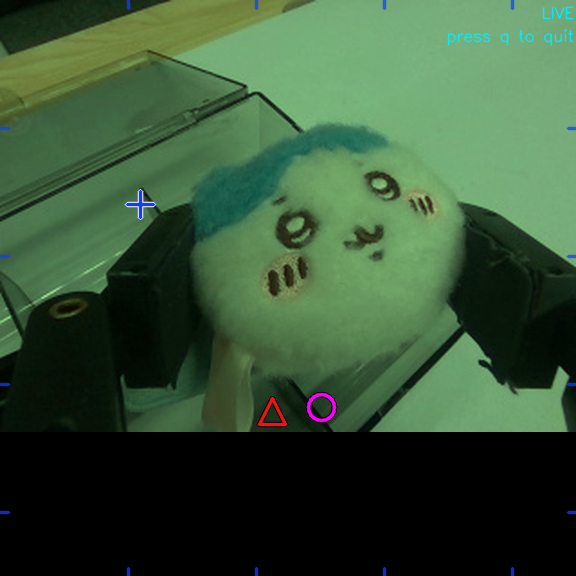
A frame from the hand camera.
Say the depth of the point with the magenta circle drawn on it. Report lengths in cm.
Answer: The camera is 14.1 cm from the point with the magenta circle drawn on it.
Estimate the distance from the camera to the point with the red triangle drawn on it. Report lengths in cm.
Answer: It's roughly 13.9 cm from the lens.
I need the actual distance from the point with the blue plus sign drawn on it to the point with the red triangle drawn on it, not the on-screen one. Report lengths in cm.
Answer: ~10.1 cm
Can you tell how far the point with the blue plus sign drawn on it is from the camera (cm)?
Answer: Its depth is about 17.2 cm.
